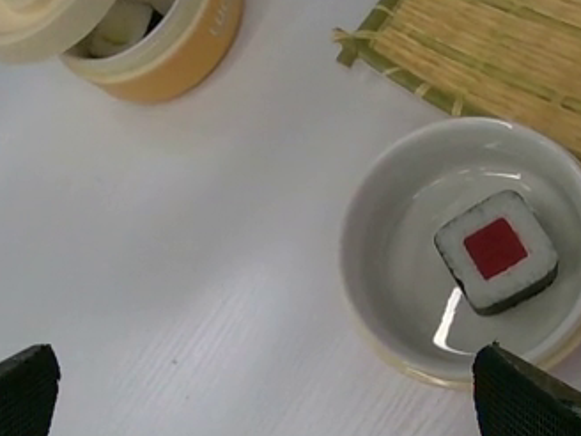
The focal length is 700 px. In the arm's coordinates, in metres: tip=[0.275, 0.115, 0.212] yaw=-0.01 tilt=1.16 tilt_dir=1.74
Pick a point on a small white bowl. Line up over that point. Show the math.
Small white bowl: at (394, 311)
Spot straight below the gripper: (430, 401)
Error right in the image ≈ -0.011 m
Error up in the image ≈ 0.041 m
Image right, in the arm's axes = (cos(yaw), sin(yaw)) = (cos(-0.01), sin(-0.01)) = (1.000, -0.010)
Image up, in the arm's axes = (-sin(yaw), cos(yaw)) = (0.010, 1.000)
Move = error right × image right + error up × image up = -0.011 × (1.000, -0.010) + 0.041 × (0.010, 1.000) = (-0.011, 0.041) m
Target = tip + move = (0.275, 0.115) + (-0.011, 0.041) = (0.264, 0.156) m
Distance to move = √((-0.011)² + 0.041²) = 0.042 m
Lined up to begin with (within 0.02 m)? 0.042 ≥ 0.02, so no
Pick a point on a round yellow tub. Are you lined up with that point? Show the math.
Round yellow tub: at (190, 9)
Spot straight below the gripper: (430, 401)
Error right in the image ≈ -0.109 m
Error up in the image ≈ 0.209 m
Image right, in the arm's axes = (cos(yaw), sin(yaw)) = (cos(-0.01), sin(-0.01)) = (1.000, -0.010)
Image up, in the arm's axes = (-sin(yaw), cos(yaw)) = (0.010, 1.000)
Move = error right × image right + error up × image up = -0.109 × (1.000, -0.010) + 0.209 × (0.010, 1.000) = (-0.107, 0.210) m
Target = tip + move = (0.275, 0.115) + (-0.107, 0.210) = (0.168, 0.325) m
Distance to move = √((-0.107)² + 0.210²) = 0.236 m
Lined up (within 0.02 m)? 0.236 ≥ 0.02, so no
